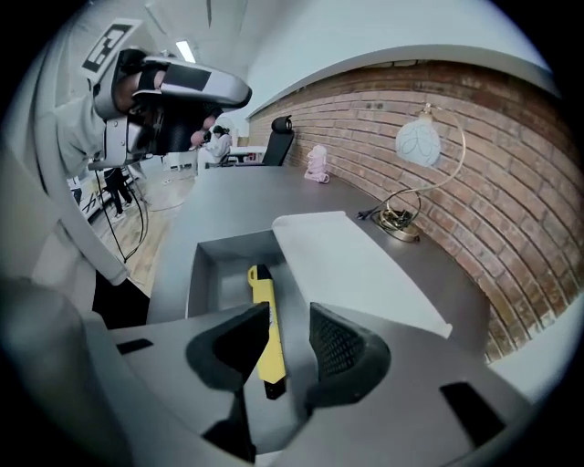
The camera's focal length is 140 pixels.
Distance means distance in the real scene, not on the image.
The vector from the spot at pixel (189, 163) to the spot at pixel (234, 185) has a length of 400 centimetres.
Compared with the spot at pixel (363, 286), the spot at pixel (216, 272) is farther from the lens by 7 centimetres.
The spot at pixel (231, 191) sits 46 centimetres from the camera.
